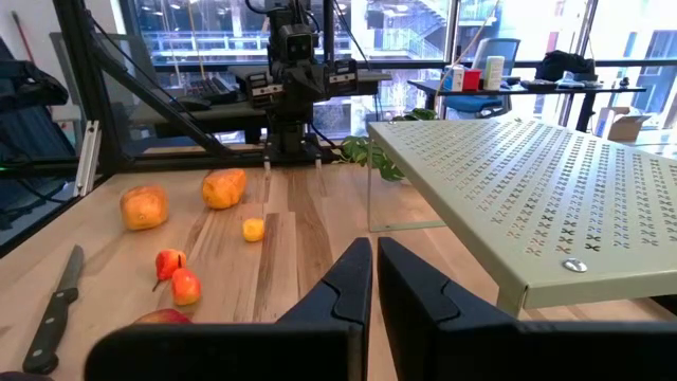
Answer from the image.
> What's the left/right, up/down, in/out move that gets the jaws onto the black-handled knife at x=40, y=361?
25.3 centimeters left / 16.5 centimeters down / 10.8 centimeters forward.
> What's the left/right, up/down, in/out move that gets the jaws onto the thin dark blade at x=71, y=273?
32.3 centimeters left / 16.7 centimeters down / 23.0 centimeters forward.
